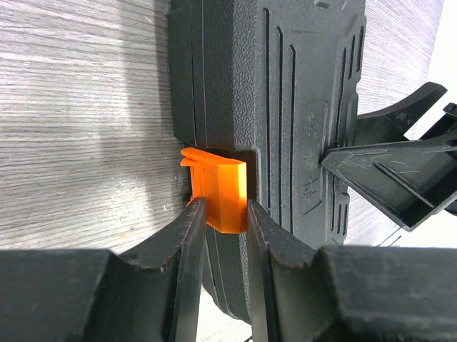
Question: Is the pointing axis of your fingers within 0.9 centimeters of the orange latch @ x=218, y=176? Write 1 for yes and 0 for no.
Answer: 0

